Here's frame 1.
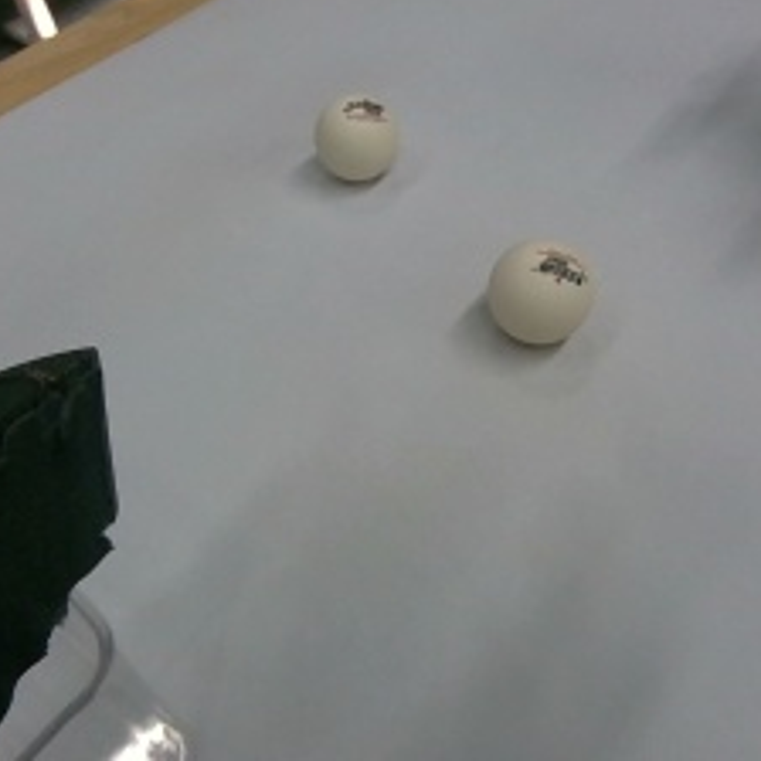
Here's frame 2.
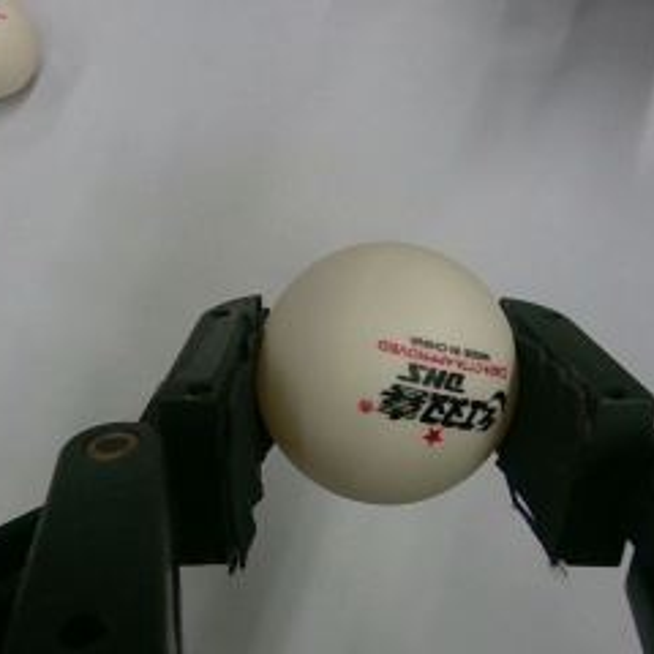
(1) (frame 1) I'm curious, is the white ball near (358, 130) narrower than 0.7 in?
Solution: nope
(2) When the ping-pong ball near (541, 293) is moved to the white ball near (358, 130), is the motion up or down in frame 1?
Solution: up
